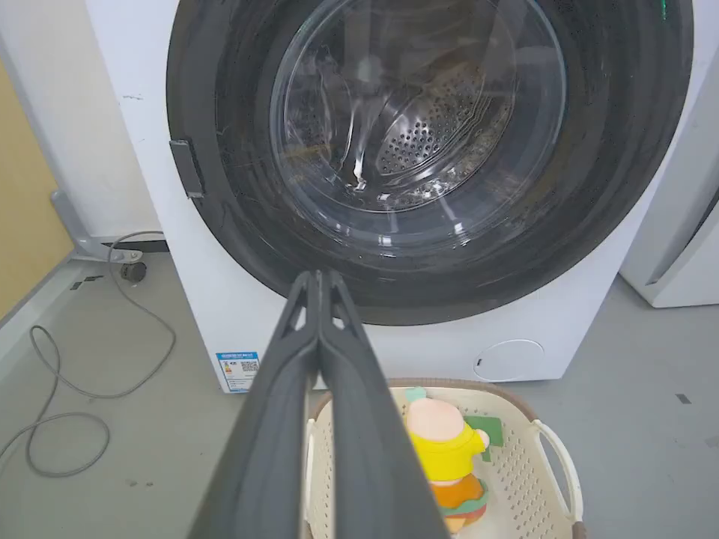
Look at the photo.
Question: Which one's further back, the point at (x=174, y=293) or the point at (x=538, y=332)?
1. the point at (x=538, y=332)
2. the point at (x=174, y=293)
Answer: 2. the point at (x=174, y=293)

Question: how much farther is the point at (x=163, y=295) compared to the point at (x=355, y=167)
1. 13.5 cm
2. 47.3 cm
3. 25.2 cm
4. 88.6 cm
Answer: 2. 47.3 cm

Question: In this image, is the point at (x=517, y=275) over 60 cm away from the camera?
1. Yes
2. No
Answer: 2. No

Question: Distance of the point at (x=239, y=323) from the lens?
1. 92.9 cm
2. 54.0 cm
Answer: 2. 54.0 cm

